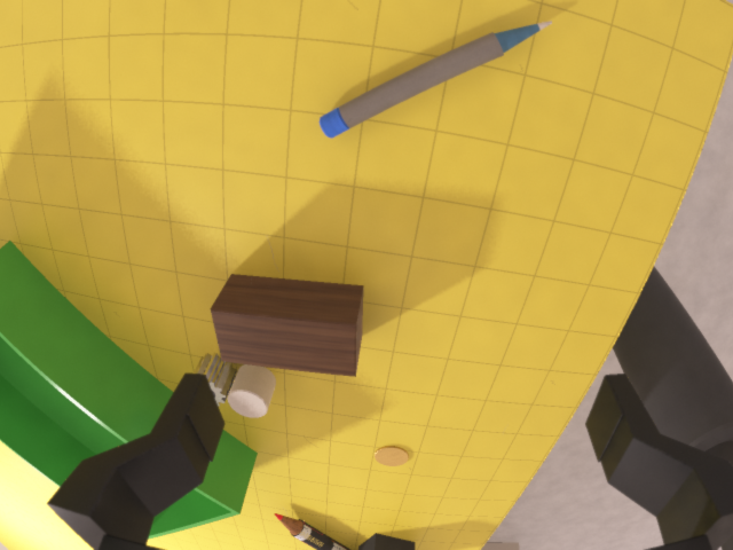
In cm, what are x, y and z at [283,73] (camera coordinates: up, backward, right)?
(8.4, -17.7, -3.6)

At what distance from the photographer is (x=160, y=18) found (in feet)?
0.545

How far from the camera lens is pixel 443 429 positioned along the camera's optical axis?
0.948 feet

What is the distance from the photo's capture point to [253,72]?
178 mm

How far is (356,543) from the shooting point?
407 mm

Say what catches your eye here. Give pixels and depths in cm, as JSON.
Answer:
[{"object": "pen", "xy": [424, 78], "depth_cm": 16.3}, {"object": "gear", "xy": [217, 375], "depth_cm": 25.8}, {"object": "coin", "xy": [391, 455], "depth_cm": 30.8}, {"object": "marker", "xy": [309, 534], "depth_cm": 37.7}, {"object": "bin", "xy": [77, 375], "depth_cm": 24.4}, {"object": "cylinder", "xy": [252, 391], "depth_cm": 25.3}]

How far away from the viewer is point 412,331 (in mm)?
245

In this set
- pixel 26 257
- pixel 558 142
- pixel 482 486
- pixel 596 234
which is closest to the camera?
pixel 558 142

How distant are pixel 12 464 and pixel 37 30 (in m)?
0.570

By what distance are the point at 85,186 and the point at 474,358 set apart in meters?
0.241

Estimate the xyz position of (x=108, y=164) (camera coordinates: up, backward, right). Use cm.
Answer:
(5.7, -20.7, -13.6)

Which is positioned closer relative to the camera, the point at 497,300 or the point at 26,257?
the point at 497,300

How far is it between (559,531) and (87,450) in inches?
73.89

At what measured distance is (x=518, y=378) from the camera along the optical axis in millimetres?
258

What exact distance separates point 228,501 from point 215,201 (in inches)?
8.08

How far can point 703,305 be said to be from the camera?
36.36 inches

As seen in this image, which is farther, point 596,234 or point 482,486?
point 482,486

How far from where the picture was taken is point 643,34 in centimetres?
14.7
